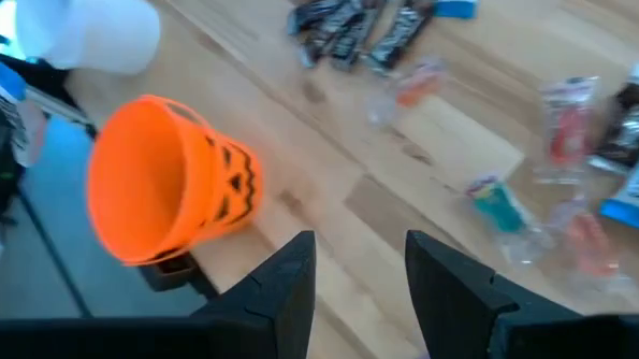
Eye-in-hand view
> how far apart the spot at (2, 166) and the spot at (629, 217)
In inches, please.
36.1 in
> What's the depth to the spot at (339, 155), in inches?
13.8 in
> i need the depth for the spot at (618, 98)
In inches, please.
9.2 in
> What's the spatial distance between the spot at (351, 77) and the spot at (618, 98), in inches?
8.5 in
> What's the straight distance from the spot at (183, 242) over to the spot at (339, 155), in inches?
6.6 in
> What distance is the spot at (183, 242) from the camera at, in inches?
12.3 in
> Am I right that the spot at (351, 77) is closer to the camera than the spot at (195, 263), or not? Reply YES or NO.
YES
